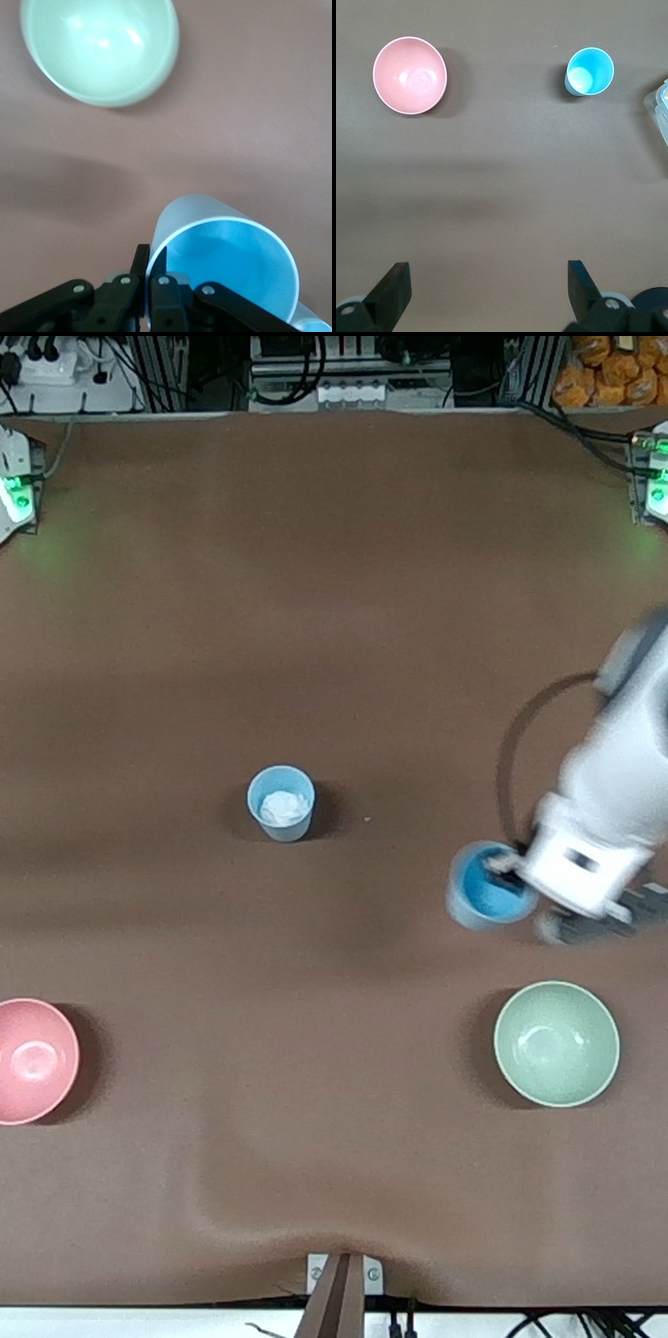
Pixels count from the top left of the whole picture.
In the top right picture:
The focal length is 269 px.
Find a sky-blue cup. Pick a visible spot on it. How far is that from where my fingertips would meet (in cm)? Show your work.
Where the fingertips would meet: at (490, 264), depth: about 16.4 cm
Sky-blue cup: at (589, 71), depth: about 50.7 cm
Forward = object depth - fingertip depth = 50.7 - 16.4 = 34.3 cm
Right of the fingertips: about 16.6 cm
Down from the fingertips: about -24.2 cm
Distance = sqrt(forward^2 + right^2 + down^2) = sqrt(34.3^2 + 16.6^2 + (-24.2)^2) = 45.1 cm
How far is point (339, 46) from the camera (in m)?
0.522
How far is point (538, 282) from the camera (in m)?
0.568
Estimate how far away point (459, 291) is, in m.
0.575
